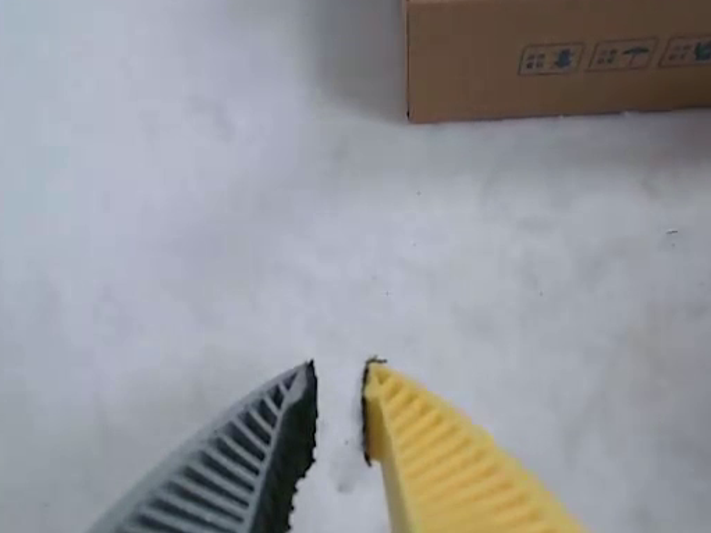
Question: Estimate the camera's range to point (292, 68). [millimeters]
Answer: Close to 243 mm.

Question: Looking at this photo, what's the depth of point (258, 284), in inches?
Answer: Roughly 7.9 in from the viewpoint.

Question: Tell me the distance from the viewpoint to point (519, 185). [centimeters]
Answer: Roughly 21.0 cm.

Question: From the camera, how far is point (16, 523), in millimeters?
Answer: Approximately 171 mm.

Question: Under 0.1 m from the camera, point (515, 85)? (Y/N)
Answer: N

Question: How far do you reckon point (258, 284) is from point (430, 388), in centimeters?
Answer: I'd say 6.3 cm.

